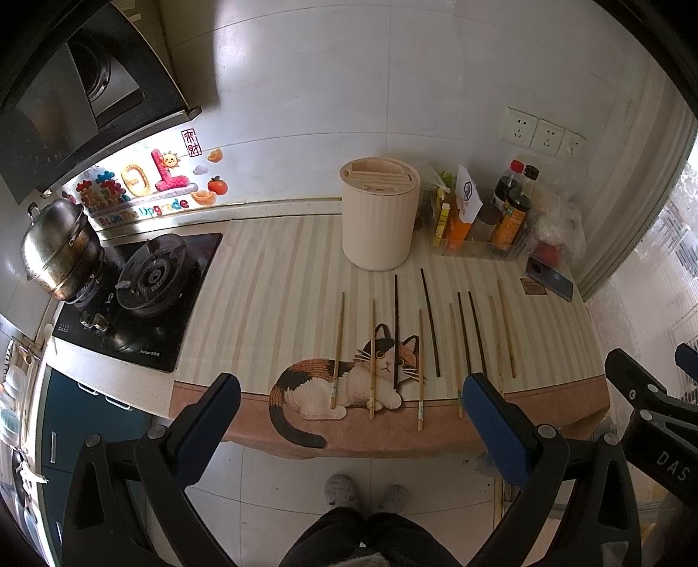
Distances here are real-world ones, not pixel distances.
What is the direct line distance between pixel [394, 439] and pixel [300, 229]?
20.1 inches.

In this picture, how far from the camera is the striped counter mat @ [271, 279]?
22.1 inches.

I need to know: is pixel [127, 221] nearer the camera than pixel [565, 183] is?
No.

Distance of the gas stove @ [144, 288] from the lens?
20.1 inches.

